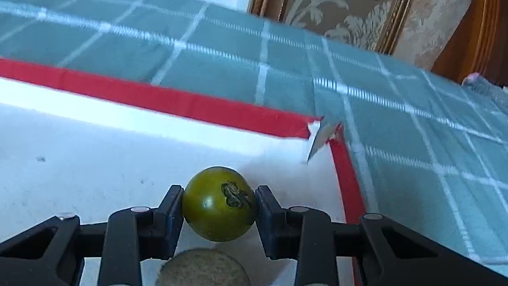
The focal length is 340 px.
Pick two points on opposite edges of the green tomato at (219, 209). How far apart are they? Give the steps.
Actual span ≈ 3.0 cm
Edge pixels: (219, 166), (219, 242)
Span in pixels = 242 − 166 = 76 px
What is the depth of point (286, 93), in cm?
31.4
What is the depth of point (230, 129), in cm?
21.6
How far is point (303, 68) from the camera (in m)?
0.367
